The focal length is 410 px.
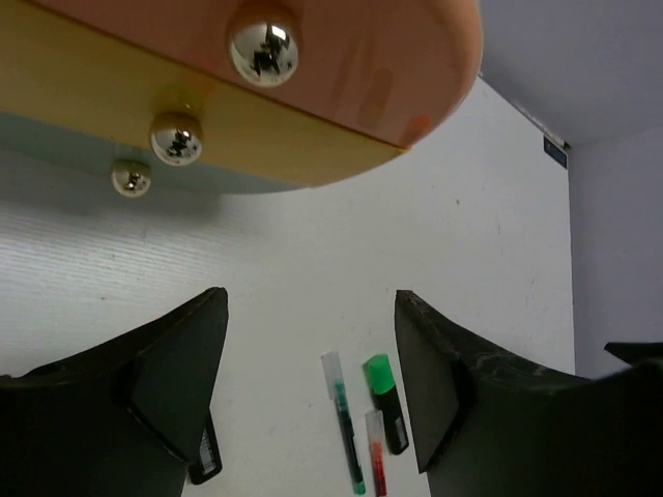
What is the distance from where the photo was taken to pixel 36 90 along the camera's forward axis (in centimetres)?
15.3

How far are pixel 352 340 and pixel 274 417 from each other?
0.358ft

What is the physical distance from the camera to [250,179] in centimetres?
25.2

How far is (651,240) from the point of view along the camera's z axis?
0.734 m

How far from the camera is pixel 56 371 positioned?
7.4 cm

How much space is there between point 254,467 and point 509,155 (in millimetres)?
596

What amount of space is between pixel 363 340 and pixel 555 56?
53.5 cm

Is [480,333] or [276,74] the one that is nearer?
[276,74]

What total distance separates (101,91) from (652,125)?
0.952 m

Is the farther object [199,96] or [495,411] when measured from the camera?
[199,96]

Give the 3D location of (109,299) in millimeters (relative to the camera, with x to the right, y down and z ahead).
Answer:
(-146, 32, 275)

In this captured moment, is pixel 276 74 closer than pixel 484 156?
Yes

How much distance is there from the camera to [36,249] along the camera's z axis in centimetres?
25.2

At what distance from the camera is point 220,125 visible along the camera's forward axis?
180mm

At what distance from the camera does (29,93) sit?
0.154 meters

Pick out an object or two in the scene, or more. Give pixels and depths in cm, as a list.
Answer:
- orange tray (343,63): 14.2 cm
- yellow tray (104,92): 15.4 cm

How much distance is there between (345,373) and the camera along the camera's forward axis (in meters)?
0.398

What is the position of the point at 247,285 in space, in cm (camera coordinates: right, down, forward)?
(-6.4, 2.7, 34.1)
